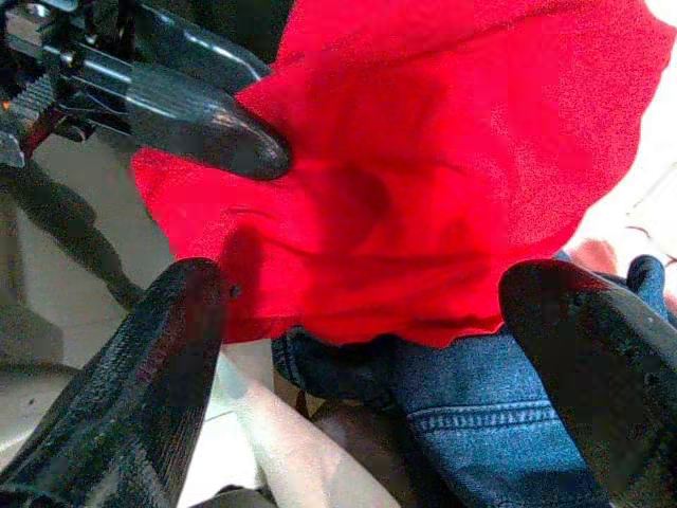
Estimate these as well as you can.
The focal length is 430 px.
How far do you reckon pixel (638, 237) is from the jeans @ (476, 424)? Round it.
About 22 cm apart.
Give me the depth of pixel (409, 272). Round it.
Depth: 18 cm.
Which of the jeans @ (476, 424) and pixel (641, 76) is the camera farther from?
The jeans @ (476, 424) is the farther one.
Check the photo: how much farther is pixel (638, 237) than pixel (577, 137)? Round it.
Pixel (638, 237) is 15 cm farther back.
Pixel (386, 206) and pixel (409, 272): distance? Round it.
Just about 3 cm.
